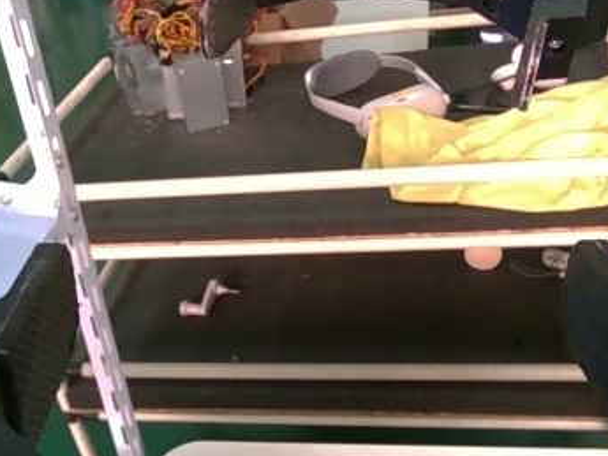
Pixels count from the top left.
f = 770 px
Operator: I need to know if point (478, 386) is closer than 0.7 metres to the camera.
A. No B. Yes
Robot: A.
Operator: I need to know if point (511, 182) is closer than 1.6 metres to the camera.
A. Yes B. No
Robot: A.
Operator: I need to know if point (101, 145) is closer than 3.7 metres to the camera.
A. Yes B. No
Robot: A.
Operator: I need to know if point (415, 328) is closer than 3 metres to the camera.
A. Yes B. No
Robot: A.
